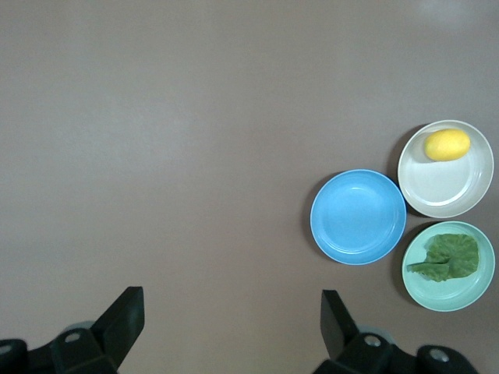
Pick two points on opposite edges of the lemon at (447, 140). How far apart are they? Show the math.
True size ≈ 6.0 cm
Opposite edges: (447, 128), (447, 160)
Apparent size = 160 − 128 = 32 px
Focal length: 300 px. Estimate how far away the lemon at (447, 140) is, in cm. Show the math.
Depth = focal length × true size / apparent size = 300 × 6.0 / 32 = 56.2 cm
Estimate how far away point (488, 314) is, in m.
0.65
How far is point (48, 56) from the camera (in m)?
0.58
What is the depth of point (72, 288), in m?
0.64
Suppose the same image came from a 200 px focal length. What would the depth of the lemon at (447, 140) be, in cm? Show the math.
Depth = focal length × true size / apparent size = 200 × 6.0 / 32 = 37.5 cm
